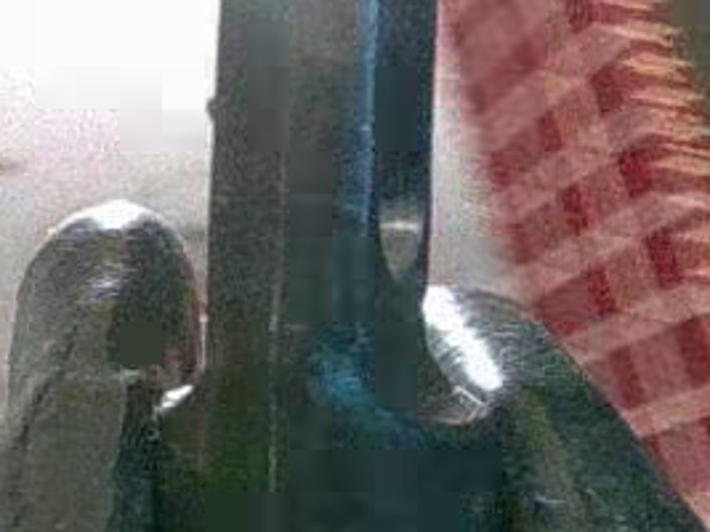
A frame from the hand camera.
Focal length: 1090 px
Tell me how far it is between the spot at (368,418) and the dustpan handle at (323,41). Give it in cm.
That's roughly 2.3 centimeters.

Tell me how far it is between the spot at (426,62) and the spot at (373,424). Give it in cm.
That's roughly 2.3 centimeters.

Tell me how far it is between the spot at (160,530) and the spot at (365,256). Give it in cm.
That's roughly 2.1 centimeters.

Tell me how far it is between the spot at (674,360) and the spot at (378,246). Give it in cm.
That's roughly 53.0 centimeters.

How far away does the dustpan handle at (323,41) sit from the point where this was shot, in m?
0.065 meters from the camera.

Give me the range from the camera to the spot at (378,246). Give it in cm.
Approximately 6.6 centimeters.

